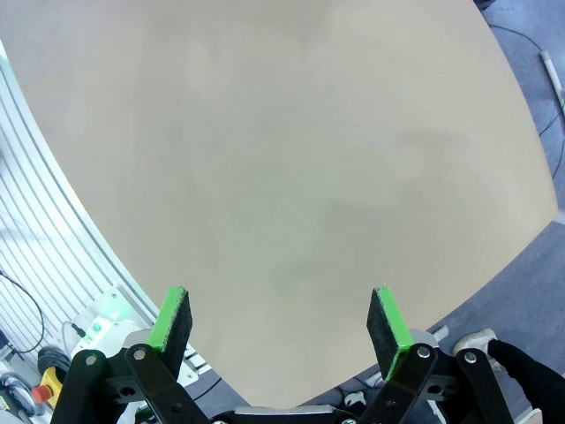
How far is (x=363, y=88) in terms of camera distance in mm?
354

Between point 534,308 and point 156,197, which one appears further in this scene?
point 534,308

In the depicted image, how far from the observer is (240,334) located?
0.416m

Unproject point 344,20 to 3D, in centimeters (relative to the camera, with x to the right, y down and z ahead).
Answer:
(7.4, -23.7, 33.4)

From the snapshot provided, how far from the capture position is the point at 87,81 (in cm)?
32.8

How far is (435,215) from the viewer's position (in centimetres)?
39.6

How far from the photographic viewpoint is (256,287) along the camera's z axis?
1.318 feet

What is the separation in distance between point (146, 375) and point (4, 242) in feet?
2.291

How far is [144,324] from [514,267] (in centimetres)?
171.2

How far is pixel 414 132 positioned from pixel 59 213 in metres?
0.596

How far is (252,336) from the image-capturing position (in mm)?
418

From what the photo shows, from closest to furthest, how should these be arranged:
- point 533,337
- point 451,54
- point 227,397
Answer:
point 451,54 < point 227,397 < point 533,337

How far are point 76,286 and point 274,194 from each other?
1.489 feet

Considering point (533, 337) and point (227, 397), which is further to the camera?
point (533, 337)

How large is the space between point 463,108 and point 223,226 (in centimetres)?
34.9

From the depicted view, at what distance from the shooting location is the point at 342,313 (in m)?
0.419

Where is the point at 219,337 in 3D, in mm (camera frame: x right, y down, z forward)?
(-88, 165, 416)

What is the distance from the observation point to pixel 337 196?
1.252 ft

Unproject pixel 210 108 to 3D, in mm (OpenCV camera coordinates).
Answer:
(-84, -125, 349)

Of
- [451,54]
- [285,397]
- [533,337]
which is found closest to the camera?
[451,54]

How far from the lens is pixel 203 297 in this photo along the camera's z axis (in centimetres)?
40.0

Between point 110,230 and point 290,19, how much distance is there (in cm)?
34.3
